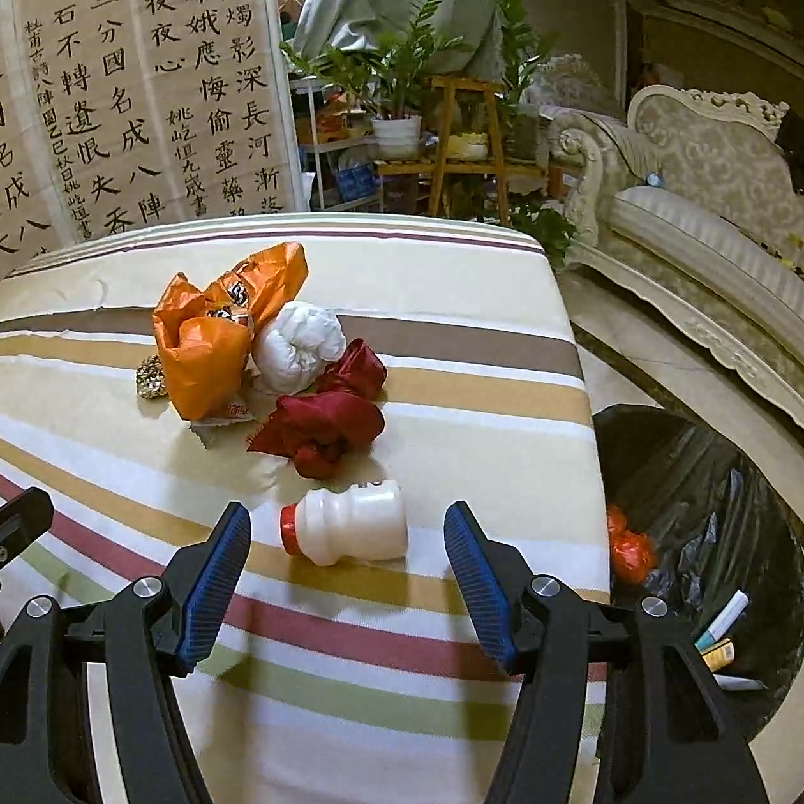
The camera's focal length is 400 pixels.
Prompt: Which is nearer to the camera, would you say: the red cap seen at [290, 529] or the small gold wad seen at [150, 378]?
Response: It's the red cap.

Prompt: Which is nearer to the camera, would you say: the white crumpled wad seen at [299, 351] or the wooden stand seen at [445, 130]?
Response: It's the white crumpled wad.

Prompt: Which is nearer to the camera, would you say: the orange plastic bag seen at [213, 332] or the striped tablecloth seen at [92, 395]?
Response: It's the orange plastic bag.

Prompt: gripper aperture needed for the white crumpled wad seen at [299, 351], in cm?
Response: Something like 3.1 centimetres.

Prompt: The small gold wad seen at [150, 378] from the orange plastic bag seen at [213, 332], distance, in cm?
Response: About 7.6 centimetres.

